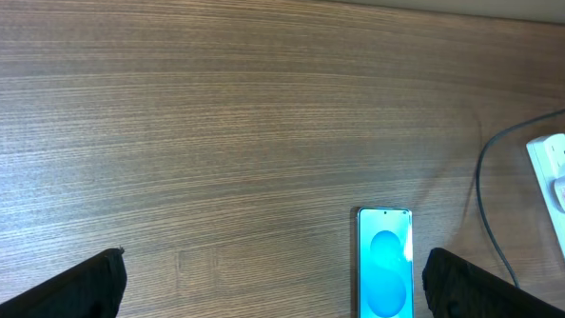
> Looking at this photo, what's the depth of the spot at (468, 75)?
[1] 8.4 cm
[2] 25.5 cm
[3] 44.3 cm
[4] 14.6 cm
[3] 44.3 cm
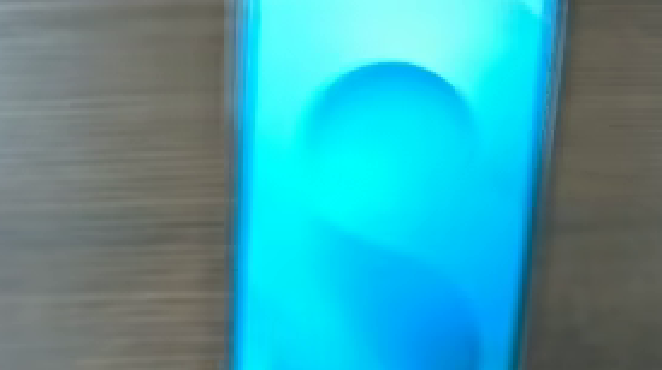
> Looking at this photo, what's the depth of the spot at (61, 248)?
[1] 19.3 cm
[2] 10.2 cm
[1] 19.3 cm
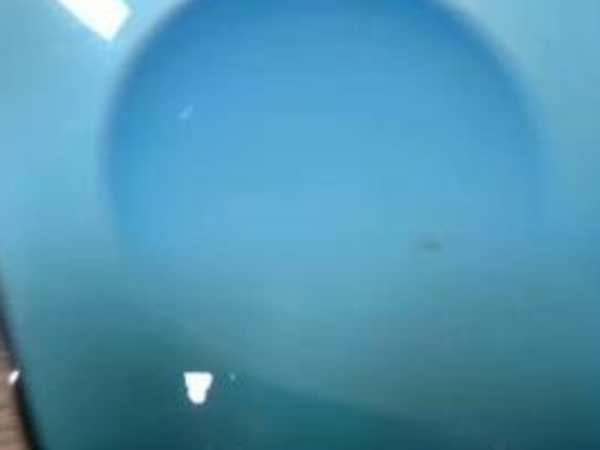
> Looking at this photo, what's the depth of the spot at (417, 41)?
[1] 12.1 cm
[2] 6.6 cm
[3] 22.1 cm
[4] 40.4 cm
[2] 6.6 cm
